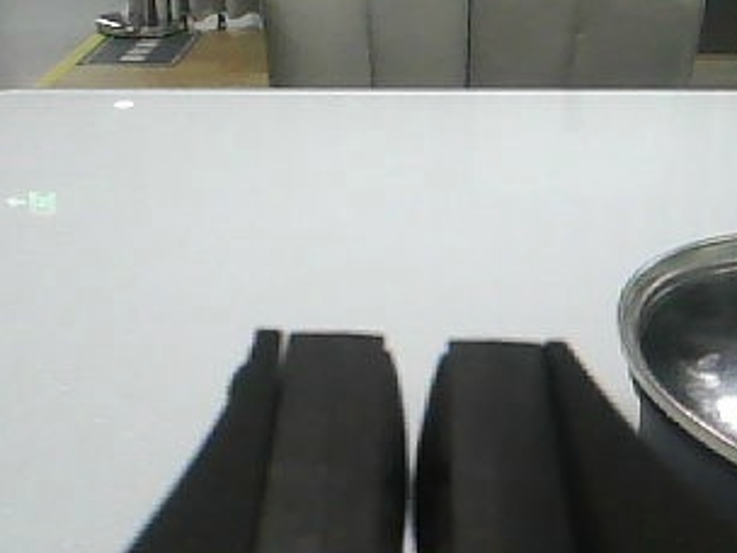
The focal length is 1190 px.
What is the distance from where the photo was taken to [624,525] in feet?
0.296

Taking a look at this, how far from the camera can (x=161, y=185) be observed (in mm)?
731

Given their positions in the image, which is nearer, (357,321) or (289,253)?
(357,321)

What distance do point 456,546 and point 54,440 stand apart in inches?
16.47

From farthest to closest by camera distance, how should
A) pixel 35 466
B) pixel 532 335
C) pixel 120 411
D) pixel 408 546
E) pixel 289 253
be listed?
pixel 289 253 > pixel 532 335 > pixel 120 411 > pixel 35 466 > pixel 408 546

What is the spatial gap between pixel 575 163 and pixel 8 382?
38.5 cm

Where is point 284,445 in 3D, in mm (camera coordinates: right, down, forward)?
(-7, 14, 100)

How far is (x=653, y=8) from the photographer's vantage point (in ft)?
4.090

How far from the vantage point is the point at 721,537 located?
9.0 cm

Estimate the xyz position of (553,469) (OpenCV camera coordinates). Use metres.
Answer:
(0.015, 0.016, 0.099)

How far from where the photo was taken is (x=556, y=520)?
0.313ft

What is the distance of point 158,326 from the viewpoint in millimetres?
571

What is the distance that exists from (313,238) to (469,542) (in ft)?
1.868

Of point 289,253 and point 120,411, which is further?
point 289,253

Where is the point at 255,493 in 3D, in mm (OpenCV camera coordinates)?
(-9, 16, 95)

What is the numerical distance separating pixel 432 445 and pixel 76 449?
0.400 metres

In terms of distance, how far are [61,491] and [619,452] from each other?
1.275ft

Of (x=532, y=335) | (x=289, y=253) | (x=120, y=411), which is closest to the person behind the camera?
(x=120, y=411)

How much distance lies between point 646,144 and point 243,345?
0.358 metres

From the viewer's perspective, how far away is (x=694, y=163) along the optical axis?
0.754 metres

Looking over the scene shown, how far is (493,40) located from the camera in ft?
4.466

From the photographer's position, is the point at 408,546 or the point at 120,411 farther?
the point at 120,411

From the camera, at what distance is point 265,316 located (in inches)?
22.80
